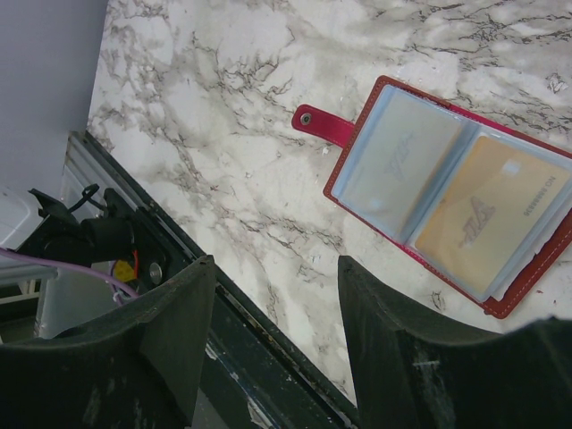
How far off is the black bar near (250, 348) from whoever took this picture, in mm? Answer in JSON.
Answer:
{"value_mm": 376}
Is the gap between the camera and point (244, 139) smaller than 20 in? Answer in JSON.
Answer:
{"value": true}
